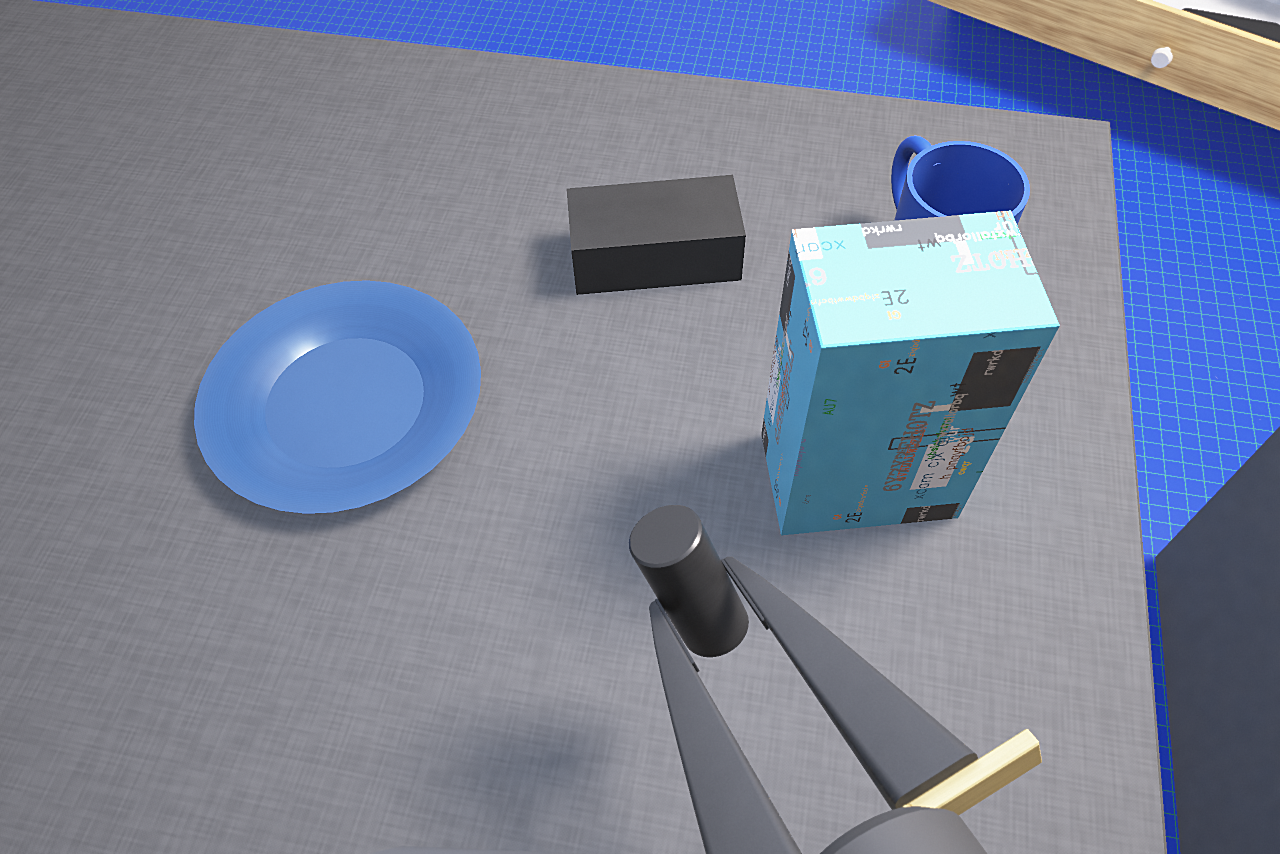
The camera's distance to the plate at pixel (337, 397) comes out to five hundred eighty-nine millimetres.
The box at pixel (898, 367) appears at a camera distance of four hundred fourteen millimetres.
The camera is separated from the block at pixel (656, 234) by six hundred five millimetres.
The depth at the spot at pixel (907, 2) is one thousand eight hundred thirty-six millimetres.
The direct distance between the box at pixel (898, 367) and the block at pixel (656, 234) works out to two hundred thirty-five millimetres.
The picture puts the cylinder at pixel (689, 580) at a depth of three hundred sixty-six millimetres.
